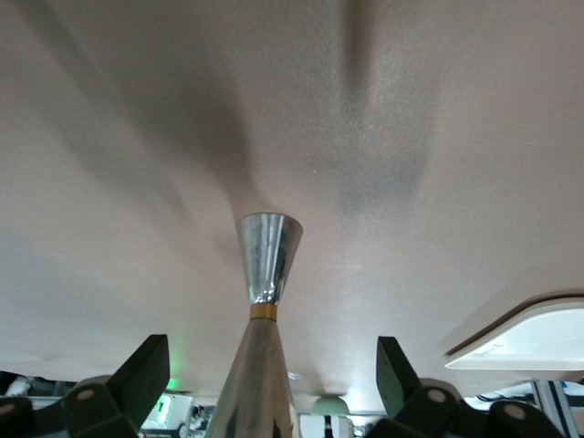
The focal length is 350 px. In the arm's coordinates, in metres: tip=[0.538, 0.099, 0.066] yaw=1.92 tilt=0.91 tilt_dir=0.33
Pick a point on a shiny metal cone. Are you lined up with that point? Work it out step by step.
Shiny metal cone: at (254, 408)
Where the gripper would land if it went straight down: (272, 356)
Gap right in the image ≈ -0.005 m
Gap up in the image ≈ 0.016 m (as if seen from straight overhead; perspective puts the point's pixel below the landing spot)
Image right, in the arm's axes = (cos(yaw), sin(yaw)) = (cos(1.92), sin(1.92)) = (-0.342, 0.940)
Image up, in the arm's axes = (-sin(yaw), cos(yaw)) = (-0.940, -0.342)
Move = gap right × image right + gap up × image up = -0.005 × (-0.342, 0.940) + 0.016 × (-0.940, -0.342) = (-0.013, -0.010) m
Goal = tip + move = (0.538, 0.099) + (-0.013, -0.010) = (0.525, 0.089) m
Length of the move = √((-0.013)² + (-0.010)²) = 0.016 m
Lined up (within 0.02 m)? 0.016 < 0.02, so yes
